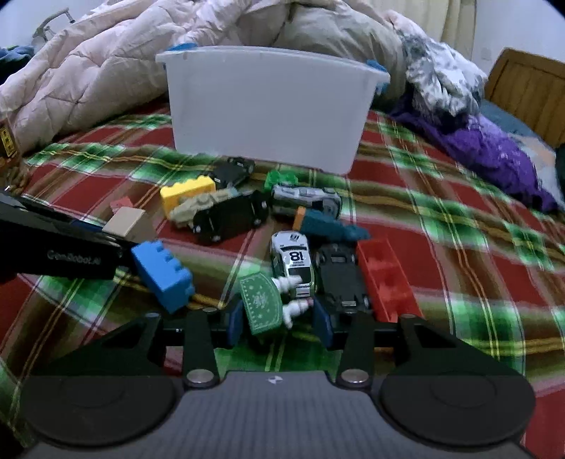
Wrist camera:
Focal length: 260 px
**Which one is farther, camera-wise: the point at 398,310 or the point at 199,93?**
The point at 199,93 sits farther back.

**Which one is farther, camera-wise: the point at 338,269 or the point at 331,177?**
The point at 331,177 sits farther back.

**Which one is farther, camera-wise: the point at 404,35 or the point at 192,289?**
The point at 404,35 sits farther back.

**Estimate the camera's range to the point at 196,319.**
Maybe 8.7 cm.

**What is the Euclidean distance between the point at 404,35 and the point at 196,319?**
My estimate is 84.1 cm.

